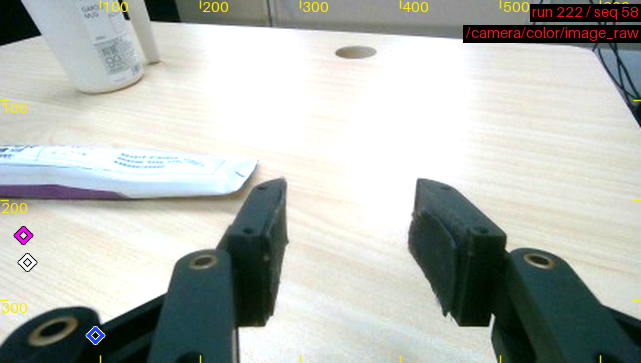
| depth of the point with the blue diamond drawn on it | 5.4 centimeters |
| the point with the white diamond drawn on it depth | 16.9 centimeters |
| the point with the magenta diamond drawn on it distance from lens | 18.4 centimeters |
